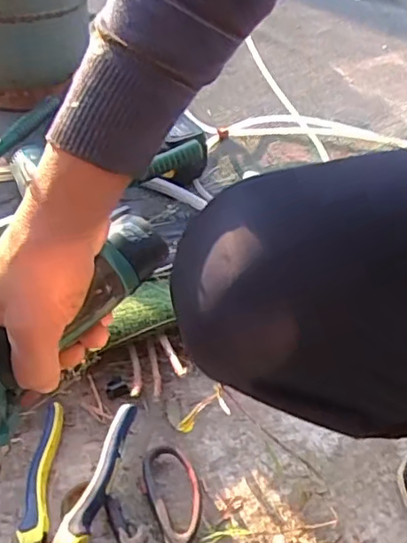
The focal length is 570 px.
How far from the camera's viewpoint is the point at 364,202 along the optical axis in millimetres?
310

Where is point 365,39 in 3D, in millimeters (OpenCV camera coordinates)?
(398, -571, 1384)

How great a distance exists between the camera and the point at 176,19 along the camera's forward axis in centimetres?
30.9

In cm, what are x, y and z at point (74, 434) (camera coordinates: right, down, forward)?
(-12.4, 15.6, 56.2)

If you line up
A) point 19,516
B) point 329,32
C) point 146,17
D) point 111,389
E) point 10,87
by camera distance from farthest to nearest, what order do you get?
point 329,32 → point 10,87 → point 111,389 → point 19,516 → point 146,17

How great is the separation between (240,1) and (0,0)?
70.3 cm

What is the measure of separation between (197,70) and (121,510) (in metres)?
0.371

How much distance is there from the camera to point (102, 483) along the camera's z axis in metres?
0.492

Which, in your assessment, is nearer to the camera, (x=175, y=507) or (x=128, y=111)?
(x=128, y=111)

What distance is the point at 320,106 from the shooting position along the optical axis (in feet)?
3.643

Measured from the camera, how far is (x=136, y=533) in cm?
48.2

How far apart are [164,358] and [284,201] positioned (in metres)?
0.352

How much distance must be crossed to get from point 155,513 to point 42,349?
0.236m

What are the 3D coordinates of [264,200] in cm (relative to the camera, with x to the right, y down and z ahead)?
(3.3, -3.9, 31.1)

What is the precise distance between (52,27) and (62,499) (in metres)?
0.685

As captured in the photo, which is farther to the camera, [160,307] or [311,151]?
[311,151]

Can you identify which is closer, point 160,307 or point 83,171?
point 83,171

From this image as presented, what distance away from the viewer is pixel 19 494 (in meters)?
0.512

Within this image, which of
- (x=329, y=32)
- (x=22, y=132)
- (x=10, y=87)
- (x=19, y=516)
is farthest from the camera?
(x=329, y=32)

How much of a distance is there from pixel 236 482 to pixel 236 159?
0.526m

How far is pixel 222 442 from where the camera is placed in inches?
22.35

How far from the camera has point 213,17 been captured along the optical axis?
0.320 meters

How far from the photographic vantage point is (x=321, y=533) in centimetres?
51.6
